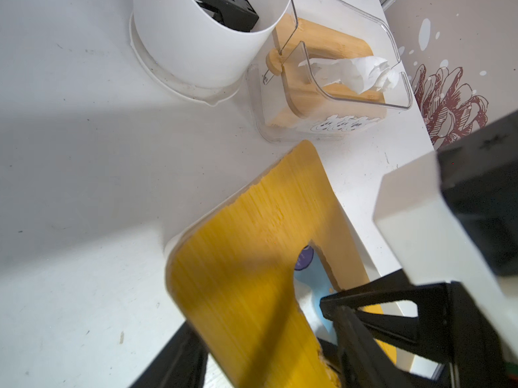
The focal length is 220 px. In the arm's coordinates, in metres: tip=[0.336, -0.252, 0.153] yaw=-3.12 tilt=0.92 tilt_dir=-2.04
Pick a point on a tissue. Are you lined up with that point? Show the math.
Tissue: pixel (363, 73)
Spot straight below the gripper: (274, 316)
Error right in the image ≈ 0.094 m
Error up in the image ≈ 0.171 m
Image right, in the arm's axes = (cos(yaw), sin(yaw)) = (cos(-3.12), sin(-3.12)) = (-1.000, -0.022)
Image up, in the arm's axes = (-sin(yaw), cos(yaw)) = (0.022, -1.000)
Move = error right × image right + error up × image up = 0.094 × (-1.000, -0.022) + 0.171 × (0.022, -1.000) = (-0.090, -0.173) m
New position = tip + move = (0.336, -0.252) + (-0.090, -0.173) = (0.246, -0.425) m
Distance to move = √((-0.090)² + (-0.173)²) = 0.195 m
Lined up (within 0.02 m)? 0.195 ≥ 0.02, so no
